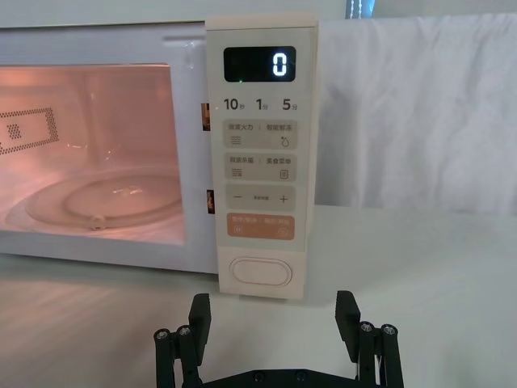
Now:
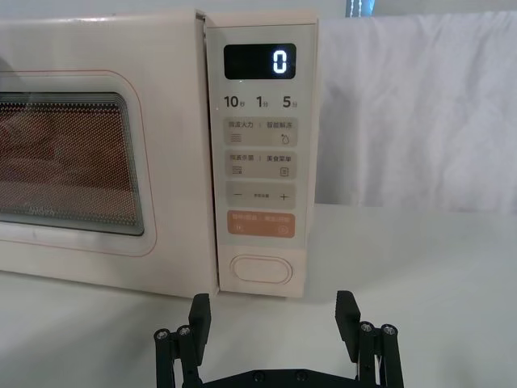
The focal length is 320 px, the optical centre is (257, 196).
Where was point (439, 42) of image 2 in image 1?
[438, 44]
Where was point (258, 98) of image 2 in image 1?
[258, 100]
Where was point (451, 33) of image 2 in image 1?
[451, 35]
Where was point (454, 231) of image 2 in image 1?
[453, 233]
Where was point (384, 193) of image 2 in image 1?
[384, 194]
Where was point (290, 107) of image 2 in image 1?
[290, 110]
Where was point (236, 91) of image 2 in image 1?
[236, 94]
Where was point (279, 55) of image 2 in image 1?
[279, 57]
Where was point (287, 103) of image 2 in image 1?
[287, 106]
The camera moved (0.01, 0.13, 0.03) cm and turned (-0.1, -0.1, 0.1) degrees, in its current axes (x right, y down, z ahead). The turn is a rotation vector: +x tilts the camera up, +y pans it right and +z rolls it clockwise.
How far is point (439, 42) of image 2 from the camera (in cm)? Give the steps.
In image 1: (438, 44)
Lens distortion: small
With the camera's turn undone = (438, 44) rotated by (0.1, 0.1, -0.1) degrees = (439, 43)
Shift in y = 43 − 42 = 1 px, too small to triangulate
Estimated depth ≈ 51.1 cm
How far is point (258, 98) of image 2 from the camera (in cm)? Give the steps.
In image 1: (258, 100)
Lens distortion: small
With the camera's turn undone = (258, 100) rotated by (0.1, 0.1, -0.1) degrees = (258, 99)
Shift in y = 99 − 98 = 1 px, too small to triangulate
Estimated depth ≈ 23.8 cm
